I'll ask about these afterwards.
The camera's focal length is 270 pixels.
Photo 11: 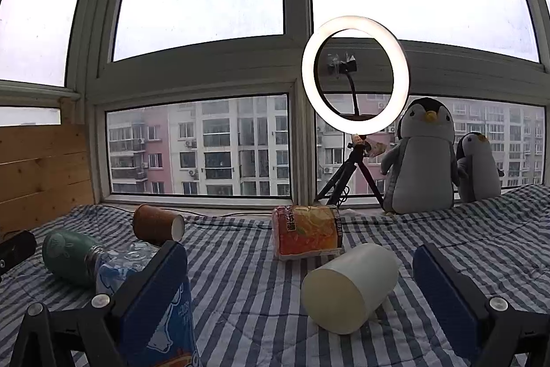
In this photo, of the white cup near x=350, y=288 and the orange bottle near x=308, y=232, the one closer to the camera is the white cup.
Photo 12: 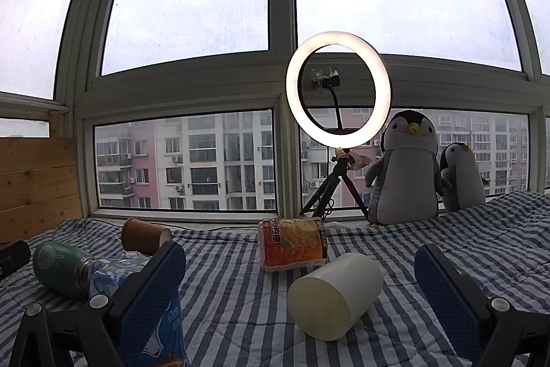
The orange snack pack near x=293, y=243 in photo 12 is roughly 100 mm across.
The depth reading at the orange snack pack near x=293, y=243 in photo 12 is 385 mm.
